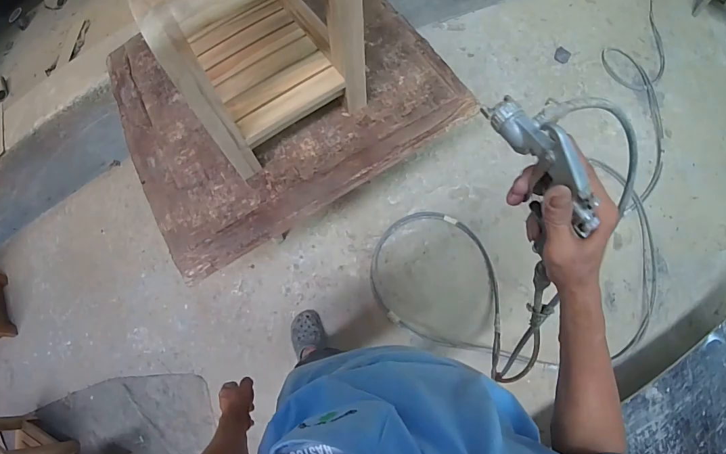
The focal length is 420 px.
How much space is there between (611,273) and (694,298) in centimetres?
43.8

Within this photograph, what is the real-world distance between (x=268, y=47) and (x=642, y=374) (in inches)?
63.63

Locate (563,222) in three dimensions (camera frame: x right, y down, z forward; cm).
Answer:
(15.1, -0.2, 29.0)

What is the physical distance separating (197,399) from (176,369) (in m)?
0.13

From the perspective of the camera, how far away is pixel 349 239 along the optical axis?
1457 mm

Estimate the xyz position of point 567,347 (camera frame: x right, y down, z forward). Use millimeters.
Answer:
(191, 116, 348)

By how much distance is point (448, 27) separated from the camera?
1.68m

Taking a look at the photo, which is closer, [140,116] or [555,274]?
[555,274]

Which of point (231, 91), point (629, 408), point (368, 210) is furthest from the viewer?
point (368, 210)

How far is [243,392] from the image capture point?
0.65 m

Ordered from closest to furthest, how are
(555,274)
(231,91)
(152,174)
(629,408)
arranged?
(555,274) < (231,91) < (152,174) < (629,408)

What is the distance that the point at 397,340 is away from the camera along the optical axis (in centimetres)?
132.1

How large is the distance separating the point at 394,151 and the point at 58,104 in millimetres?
1166

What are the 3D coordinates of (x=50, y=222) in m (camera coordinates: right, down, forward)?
(-1.422, 0.001, 1.506)

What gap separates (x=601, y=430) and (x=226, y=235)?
0.72 meters

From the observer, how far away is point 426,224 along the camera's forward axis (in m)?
1.45

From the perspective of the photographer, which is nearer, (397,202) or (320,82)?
(320,82)

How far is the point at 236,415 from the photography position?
58.0 centimetres

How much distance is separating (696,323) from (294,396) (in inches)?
64.15

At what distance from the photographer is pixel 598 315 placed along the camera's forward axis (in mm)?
325

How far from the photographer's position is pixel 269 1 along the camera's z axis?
0.81m

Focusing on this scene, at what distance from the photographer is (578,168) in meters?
0.27

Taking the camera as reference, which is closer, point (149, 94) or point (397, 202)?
point (149, 94)
